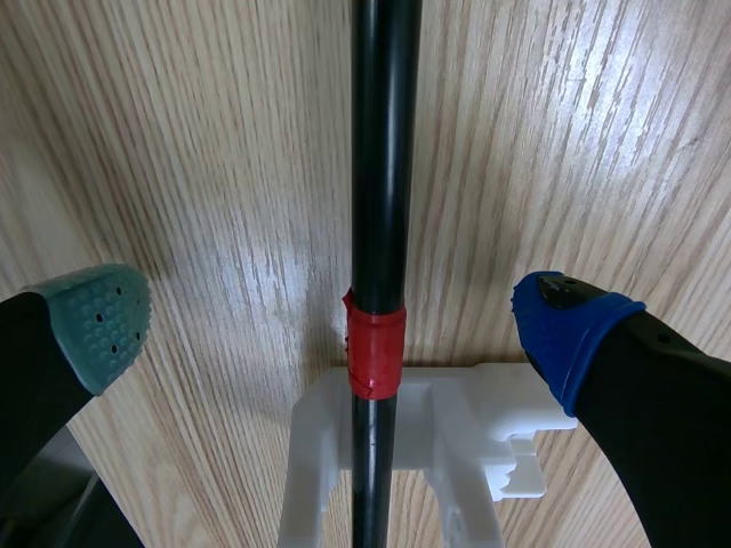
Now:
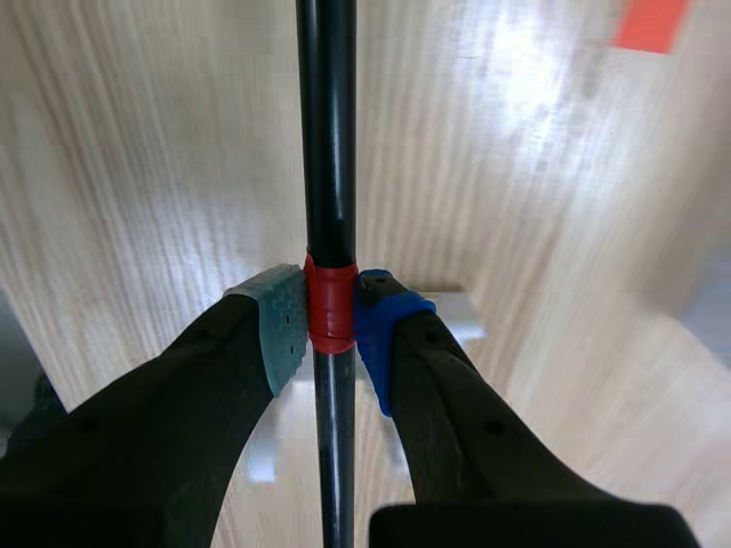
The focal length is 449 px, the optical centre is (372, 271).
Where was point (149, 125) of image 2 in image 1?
[170, 171]
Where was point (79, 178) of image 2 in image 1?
[94, 232]
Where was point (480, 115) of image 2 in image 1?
[584, 155]
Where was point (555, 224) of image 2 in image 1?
[672, 286]
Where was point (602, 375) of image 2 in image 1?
hidden
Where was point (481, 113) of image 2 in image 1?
[586, 152]
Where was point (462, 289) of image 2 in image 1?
hidden
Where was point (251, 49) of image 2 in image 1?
[291, 79]
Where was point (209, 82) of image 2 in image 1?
[240, 121]
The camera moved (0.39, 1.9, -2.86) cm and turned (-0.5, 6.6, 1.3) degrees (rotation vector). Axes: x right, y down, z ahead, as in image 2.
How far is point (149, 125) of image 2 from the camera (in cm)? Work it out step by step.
Match in image 1: (170, 171)
Lens distortion: small
With the camera's turn undone = (170, 171) rotated by (0.5, -6.6, -1.3) degrees = (101, 166)
Disparity in x = 101 − 149 = -48 px
Pixels from centre = 101 − 372 = -271 px
Depth = (focal length × move right − pixels from centre × move ahead) / disparity = (449 × 0.39 − (-271) × (-2.86)) / (-48) = (175.11 − 775.06) / (-48) = -599.95 / (-48) = 12.5 cm
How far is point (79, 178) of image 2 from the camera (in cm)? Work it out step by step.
Match in image 1: (94, 232)
Lens distortion: small
With the camera's turn undone = (94, 232) rotated by (0.5, -6.6, -1.3) degrees = (15, 232)
Disparity in x = 15 − 79 = -64 px
Pixels from centre = 15 − 372 = -357 px
Depth = (focal length × move right − pixels from centre × move ahead) / disparity = (449 × 0.39 − (-357) × (-2.86)) / (-64) = (175.11 − 1021.02) / (-64) = -845.91 / (-64) = 13.2 cm
